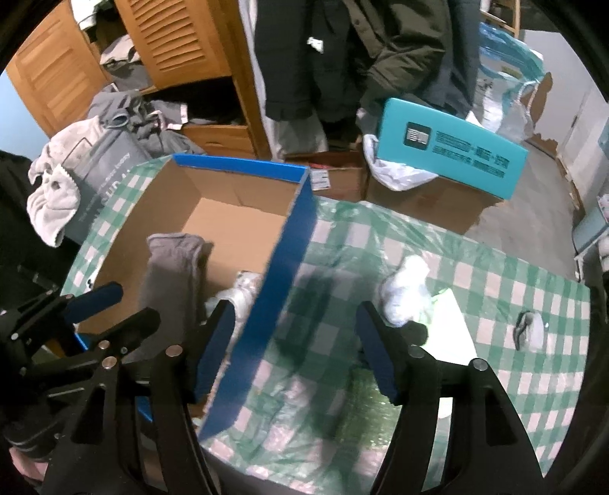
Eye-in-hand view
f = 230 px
How long would a straight line from the point at (355,413) to the point at (431,366) be?
(A) 20.5 centimetres
(B) 2.0 centimetres
(C) 9.5 centimetres
(D) 4.4 centimetres
Answer: A
How long would a straight line from the point at (308,258) to the point at (120,275) be?
(A) 13.6 centimetres
(B) 27.5 centimetres
(C) 6.7 centimetres
Answer: B
How long would a straight line from the point at (369,259) to the point at (249,109) be?
(A) 65.3 centimetres
(B) 39.3 centimetres
Answer: A
Guess how far the point at (308,258) is from the lens.
(A) 31.6 centimetres
(B) 19.8 centimetres
Answer: A
How far into the scene is the point at (369,259), counting from the camera?
(A) 18.5 centimetres
(B) 29.2 centimetres
Answer: B
Give the depth of the point at (249,109) relative to the camera.
(A) 208.0 centimetres
(B) 365.6 centimetres
(C) 118.3 centimetres
(D) 67.3 centimetres
Answer: D
Could you estimate how far the point at (211,161) is from the camera?
(A) 28.5 centimetres
(B) 10.8 centimetres
(C) 17.6 centimetres
(D) 6.7 centimetres
Answer: A
Which one is farther, camera-wise: the point at (120,275) or the point at (431,366)?
(A) the point at (431,366)
(B) the point at (120,275)
Answer: B
